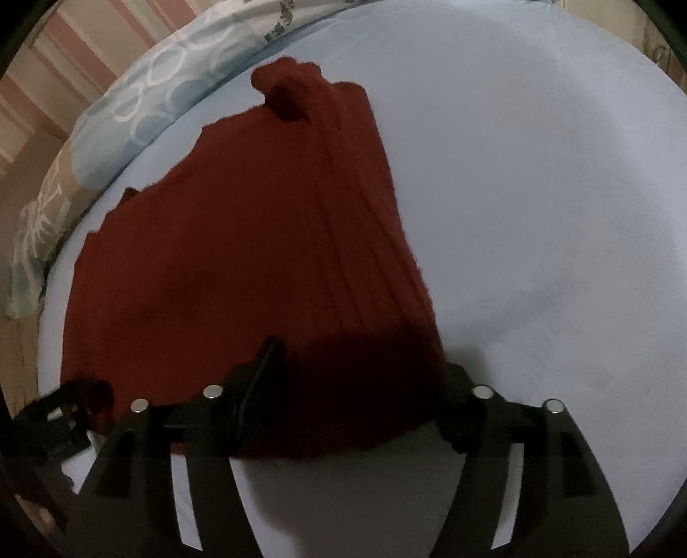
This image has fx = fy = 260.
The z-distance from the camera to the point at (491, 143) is 13.4 cm.
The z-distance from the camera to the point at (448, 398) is 7.4 cm.
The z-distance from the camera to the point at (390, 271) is 10.3 cm.
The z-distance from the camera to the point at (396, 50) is 20.3 cm.
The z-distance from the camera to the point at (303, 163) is 13.6 cm.
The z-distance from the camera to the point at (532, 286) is 10.2 cm.
